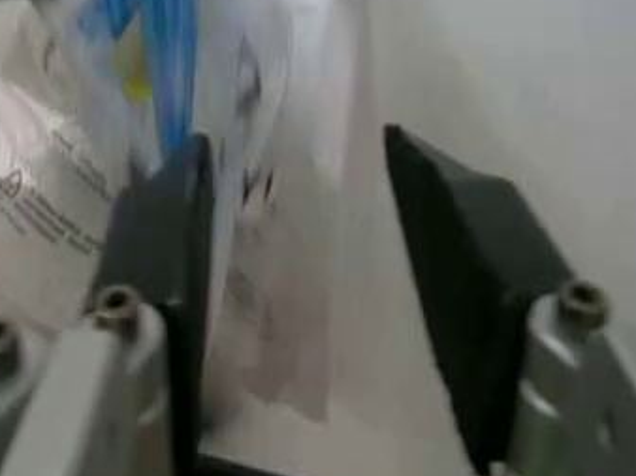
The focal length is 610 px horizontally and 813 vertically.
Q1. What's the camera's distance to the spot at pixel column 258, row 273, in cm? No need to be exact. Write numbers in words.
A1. forty-four centimetres

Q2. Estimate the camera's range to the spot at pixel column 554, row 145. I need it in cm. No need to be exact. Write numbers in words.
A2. forty-eight centimetres

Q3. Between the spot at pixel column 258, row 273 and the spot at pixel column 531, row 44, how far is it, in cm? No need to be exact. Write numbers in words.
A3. twenty-three centimetres

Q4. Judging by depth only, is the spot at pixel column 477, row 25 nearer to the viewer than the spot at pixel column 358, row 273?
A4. yes

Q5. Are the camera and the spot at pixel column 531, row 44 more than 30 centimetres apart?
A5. yes

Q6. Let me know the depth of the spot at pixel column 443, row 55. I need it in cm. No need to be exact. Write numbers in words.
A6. forty-seven centimetres

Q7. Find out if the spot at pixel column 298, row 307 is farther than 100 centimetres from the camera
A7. no

